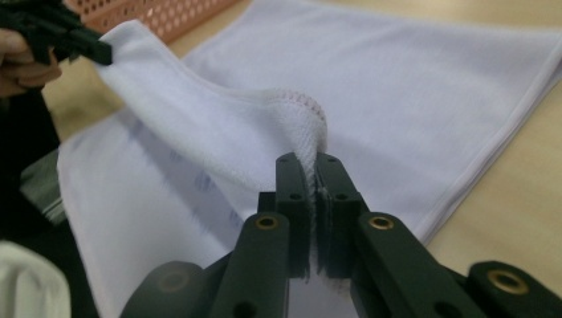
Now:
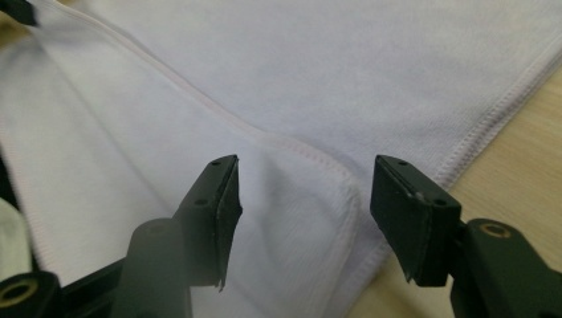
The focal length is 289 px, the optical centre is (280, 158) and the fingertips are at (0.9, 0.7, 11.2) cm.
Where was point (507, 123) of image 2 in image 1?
[460, 203]
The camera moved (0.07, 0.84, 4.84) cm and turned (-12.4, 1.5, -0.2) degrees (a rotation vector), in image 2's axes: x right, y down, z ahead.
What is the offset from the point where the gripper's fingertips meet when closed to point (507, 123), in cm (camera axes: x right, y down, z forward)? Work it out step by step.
In image 1: (460, 203)
Lens distortion: small
With the camera's turn undone = (460, 203) rotated by (12.4, -1.5, 0.2) degrees = (448, 140)
Shift in x = 448 - 507 = -59 px
Pixels from centre = 448 - 280 = 168 px
Depth = (focal length * move right - pixels from centre * move ahead) / shift = (289 * 0.07 - 168 * 4.84) / (-59) = (20.23 - 813.12) / (-59) = -792.89 / (-59) = 13.4 cm
Right of the camera = (x - centre x) * depth / focal length = (507 - 280) * 13.4 / 289 = 10.5 cm
Down from the camera = (y - centre y) * depth / focal length = (123 - 158) * 13.4 / 289 = -1.6 cm
From the fingertips = (right, down, depth) - fingertips = (10.5, -1.6, 13.4) - (0.9, 0.7, 11.2) = (9.6, -2.3, 2.2) cm
Would the fingertips close on that exact spot? no
